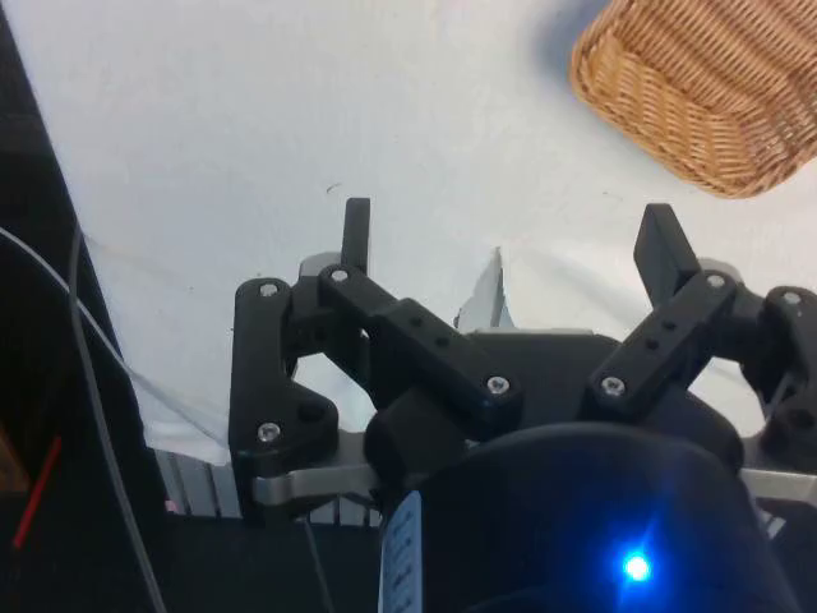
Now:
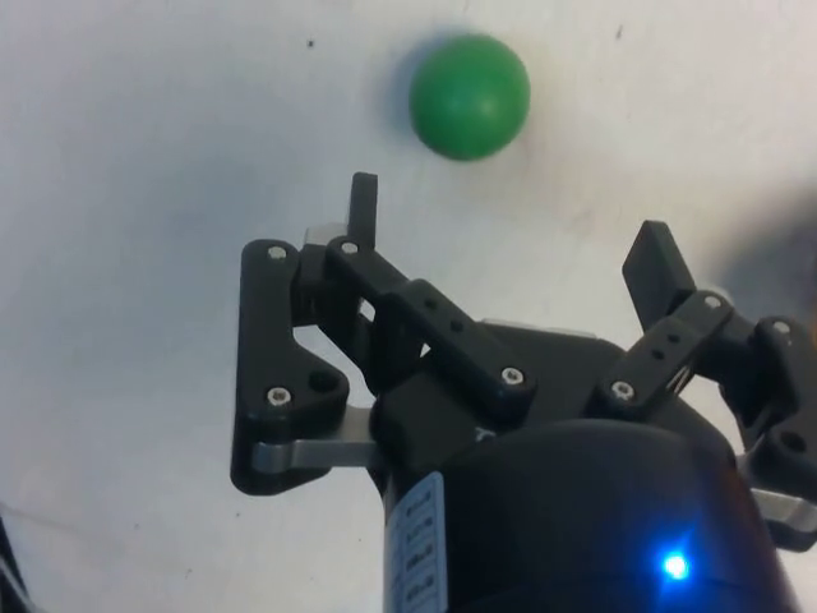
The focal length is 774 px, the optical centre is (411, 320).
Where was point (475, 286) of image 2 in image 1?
[382, 72]
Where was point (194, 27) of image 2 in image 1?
out of view
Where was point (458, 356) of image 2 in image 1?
moved
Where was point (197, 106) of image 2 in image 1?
out of view
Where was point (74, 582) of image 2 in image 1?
[157, 349]
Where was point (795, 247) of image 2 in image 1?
[582, 21]
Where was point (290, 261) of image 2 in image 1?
moved
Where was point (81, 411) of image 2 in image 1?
[146, 195]
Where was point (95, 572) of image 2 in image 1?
[170, 339]
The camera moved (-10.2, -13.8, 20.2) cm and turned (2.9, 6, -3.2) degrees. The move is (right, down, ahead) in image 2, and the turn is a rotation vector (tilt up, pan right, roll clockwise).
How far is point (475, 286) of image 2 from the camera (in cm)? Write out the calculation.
In image 1: (382, 72)
Lens distortion: small
Without the rotation = (382, 72) rotated by (-2.9, -6, 3.2) degrees = (314, 109)
Parallax in y = 109 - 286 = -177 px
Pixels from centre = 109 - 320 = -211 px
Depth = (focal length * move down - pixels from centre * move ahead) / parallax = (774 * (-13.8) - (-211) * 20.2) / (-177) = (-10681.2 - (-4262.2)) / (-177) = -6419 / (-177) = 36.3 cm
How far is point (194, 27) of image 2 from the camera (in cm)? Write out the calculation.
In image 1: out of view, so can't triangulate
Estimated depth ~ 28.8 cm
